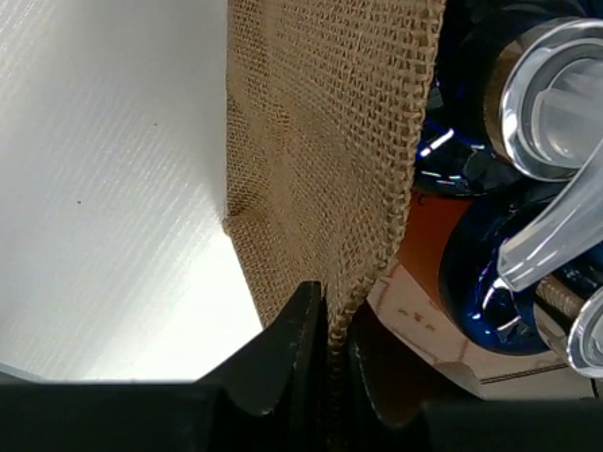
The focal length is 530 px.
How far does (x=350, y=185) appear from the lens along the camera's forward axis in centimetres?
10.7

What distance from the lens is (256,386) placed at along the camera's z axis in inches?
3.06

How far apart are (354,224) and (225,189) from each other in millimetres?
147

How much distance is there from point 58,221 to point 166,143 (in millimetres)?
58

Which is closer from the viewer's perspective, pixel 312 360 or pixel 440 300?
pixel 312 360

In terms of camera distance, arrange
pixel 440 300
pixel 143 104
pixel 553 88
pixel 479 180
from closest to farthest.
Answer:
1. pixel 553 88
2. pixel 479 180
3. pixel 440 300
4. pixel 143 104

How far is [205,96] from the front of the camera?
0.737ft

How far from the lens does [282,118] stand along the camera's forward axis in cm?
16.1

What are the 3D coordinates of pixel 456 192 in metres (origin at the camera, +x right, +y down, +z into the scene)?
(0.033, -0.007, 0.112)

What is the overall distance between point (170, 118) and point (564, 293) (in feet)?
0.562

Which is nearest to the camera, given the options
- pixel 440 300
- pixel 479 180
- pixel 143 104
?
pixel 479 180

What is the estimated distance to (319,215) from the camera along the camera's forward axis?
0.424 feet

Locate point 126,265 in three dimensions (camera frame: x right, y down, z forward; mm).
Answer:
(-81, 18, 246)

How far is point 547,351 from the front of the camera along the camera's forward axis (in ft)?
0.437

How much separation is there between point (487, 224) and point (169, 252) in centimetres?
16.6

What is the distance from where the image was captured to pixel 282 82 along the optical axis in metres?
0.155

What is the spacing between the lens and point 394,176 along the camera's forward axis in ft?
0.289

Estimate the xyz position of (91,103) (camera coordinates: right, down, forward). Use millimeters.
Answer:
(-84, -49, 215)

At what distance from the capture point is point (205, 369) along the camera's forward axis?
0.282 metres

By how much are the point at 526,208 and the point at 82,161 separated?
17.8 centimetres

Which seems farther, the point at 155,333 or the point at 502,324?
the point at 155,333

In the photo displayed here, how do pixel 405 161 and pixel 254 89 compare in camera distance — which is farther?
pixel 254 89
